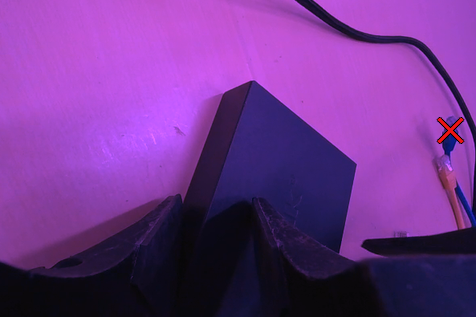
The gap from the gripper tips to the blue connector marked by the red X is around 12.2 inches.
